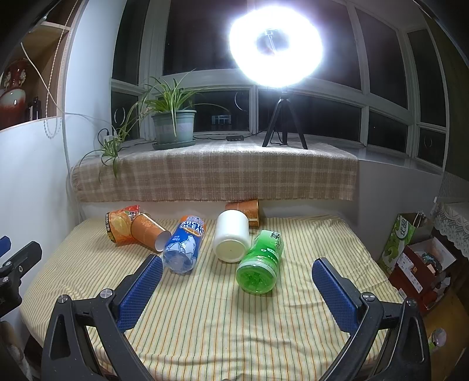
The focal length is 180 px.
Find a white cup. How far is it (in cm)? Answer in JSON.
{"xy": [231, 236], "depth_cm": 32.2}
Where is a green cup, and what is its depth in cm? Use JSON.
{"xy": [261, 263], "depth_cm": 25.5}
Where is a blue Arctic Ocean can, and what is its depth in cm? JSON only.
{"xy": [184, 246], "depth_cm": 30.1}
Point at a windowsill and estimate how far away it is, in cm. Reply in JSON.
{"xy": [214, 173], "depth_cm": 44.8}
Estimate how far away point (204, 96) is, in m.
1.06
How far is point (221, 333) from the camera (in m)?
0.21
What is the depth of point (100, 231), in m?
0.42
